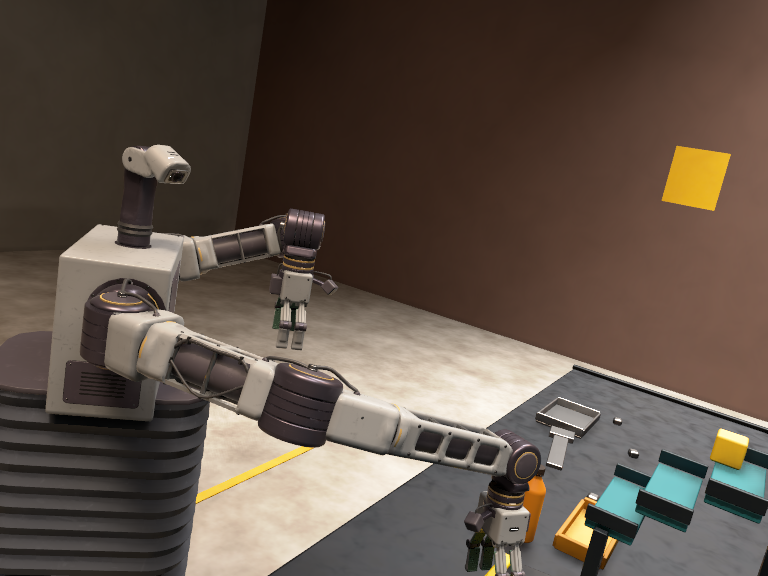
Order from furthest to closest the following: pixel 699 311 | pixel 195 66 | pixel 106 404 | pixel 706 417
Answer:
pixel 195 66 > pixel 699 311 > pixel 706 417 > pixel 106 404

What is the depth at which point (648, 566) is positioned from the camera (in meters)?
1.419

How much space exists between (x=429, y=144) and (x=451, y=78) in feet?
2.272

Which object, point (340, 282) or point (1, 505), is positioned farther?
point (340, 282)

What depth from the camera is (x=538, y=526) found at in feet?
4.906

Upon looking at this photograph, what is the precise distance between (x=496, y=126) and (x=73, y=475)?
5.865m

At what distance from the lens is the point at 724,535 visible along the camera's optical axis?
161.9cm

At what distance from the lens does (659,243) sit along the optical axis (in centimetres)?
581.0

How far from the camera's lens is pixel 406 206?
7104 mm

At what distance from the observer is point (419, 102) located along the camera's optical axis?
692.1 cm

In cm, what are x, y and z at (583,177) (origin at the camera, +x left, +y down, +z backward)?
(-185.0, -102.5, -610.5)

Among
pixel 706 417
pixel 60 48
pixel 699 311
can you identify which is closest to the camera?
pixel 706 417

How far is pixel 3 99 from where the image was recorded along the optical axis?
5.835 m

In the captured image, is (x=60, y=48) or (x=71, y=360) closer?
(x=71, y=360)

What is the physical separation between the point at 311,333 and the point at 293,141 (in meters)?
3.180

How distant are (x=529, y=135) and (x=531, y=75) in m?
0.562

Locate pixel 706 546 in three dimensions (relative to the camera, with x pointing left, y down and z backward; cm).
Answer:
(-76.0, 60.9, -155.0)

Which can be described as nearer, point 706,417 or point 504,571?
point 504,571

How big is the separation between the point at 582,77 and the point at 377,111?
2218mm

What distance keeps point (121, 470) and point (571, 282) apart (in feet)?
18.066

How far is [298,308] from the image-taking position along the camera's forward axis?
140.9 cm

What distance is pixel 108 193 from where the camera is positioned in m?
6.978

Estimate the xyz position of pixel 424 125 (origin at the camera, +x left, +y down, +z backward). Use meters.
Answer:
(-0.425, -1.707, -6.912)
